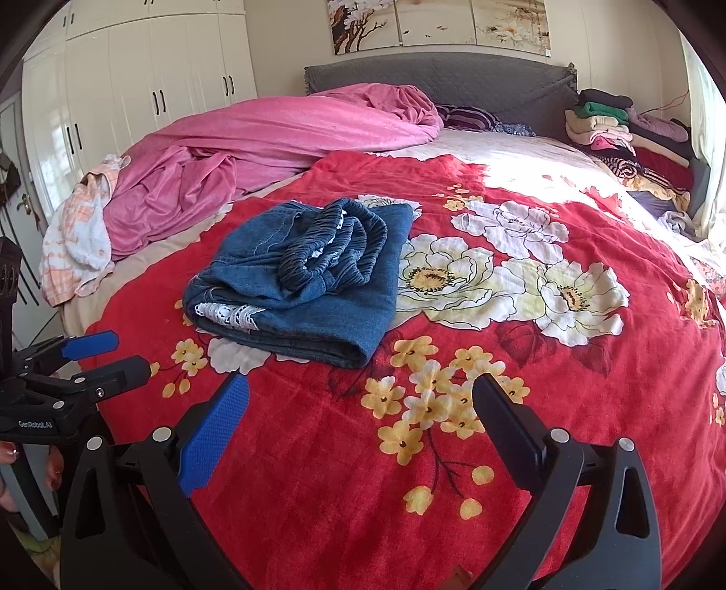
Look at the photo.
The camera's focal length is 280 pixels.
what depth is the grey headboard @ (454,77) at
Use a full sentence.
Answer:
Along the camera's viewing axis, the grey headboard @ (454,77) is 143.7 centimetres out.
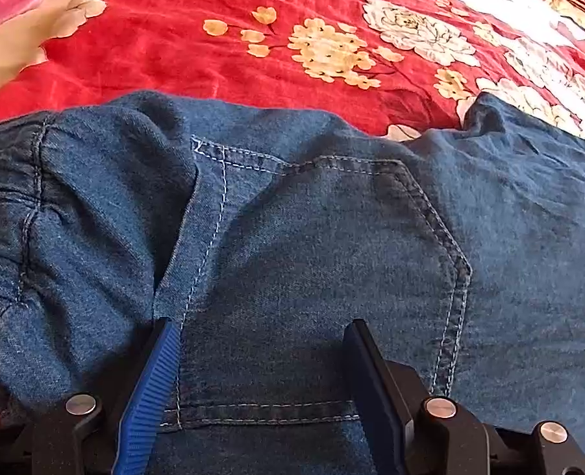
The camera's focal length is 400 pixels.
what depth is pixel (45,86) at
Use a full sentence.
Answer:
Along the camera's viewing axis, pixel (45,86) is 19.4 centimetres out.
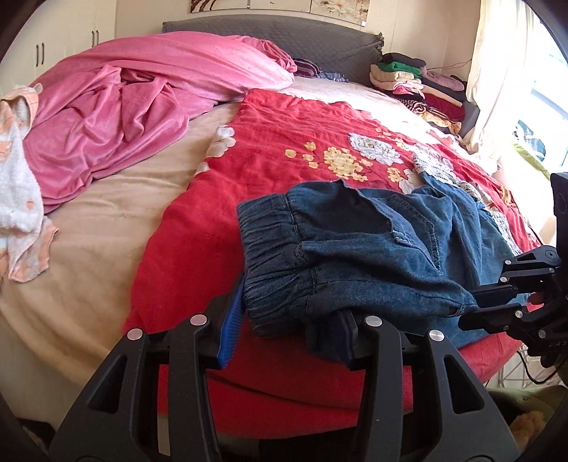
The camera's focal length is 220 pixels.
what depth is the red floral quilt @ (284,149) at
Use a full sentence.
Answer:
Along the camera's viewing axis, the red floral quilt @ (284,149) is 32.3 centimetres out.
